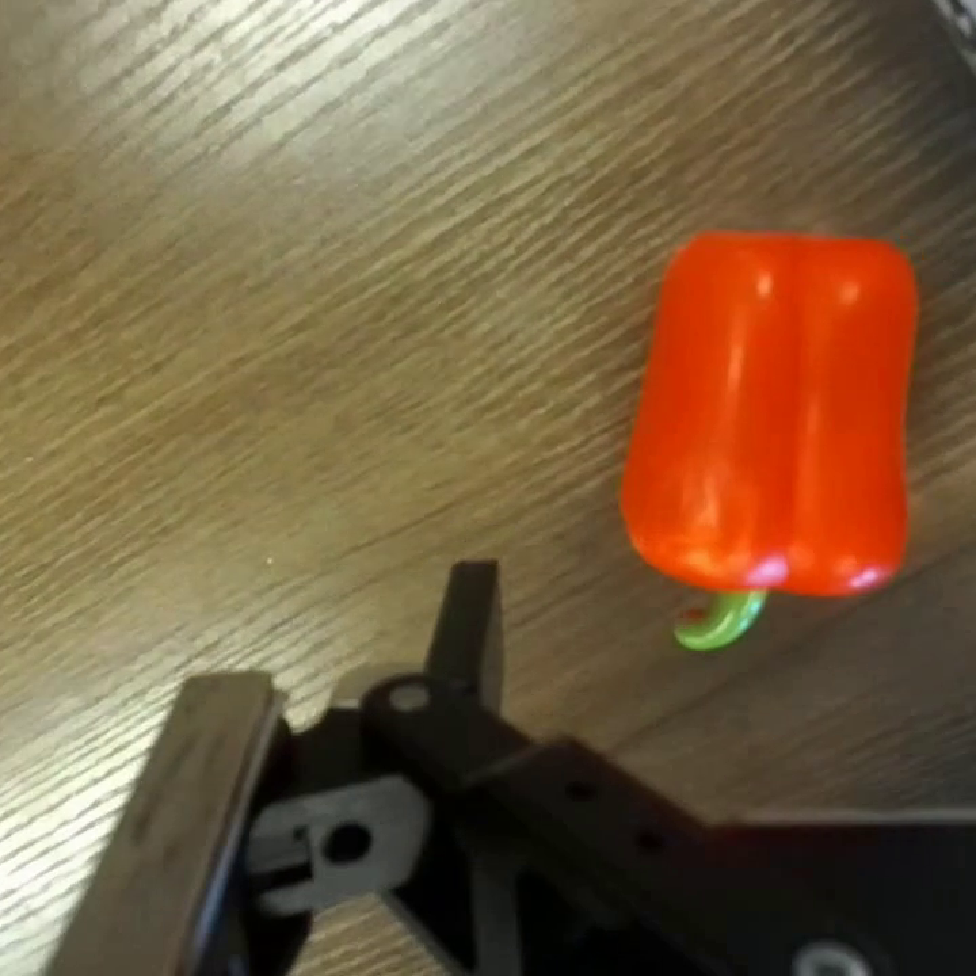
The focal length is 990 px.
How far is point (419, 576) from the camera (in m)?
0.22
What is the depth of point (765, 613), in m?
0.22
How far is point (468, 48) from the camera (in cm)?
18.2
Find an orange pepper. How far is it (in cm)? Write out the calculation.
Pixel: (780, 408)
Edges: (760, 592), (777, 233)
Span in pixels = √((777 - 760)² + (592 - 233)²) = 359 px
Physical span ≈ 6.1 cm
Distance = focal length × physical span / span in pixels = 990 × 6.1 / 359 = 16.8 cm
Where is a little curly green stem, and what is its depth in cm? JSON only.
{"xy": [727, 621], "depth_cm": 21.1}
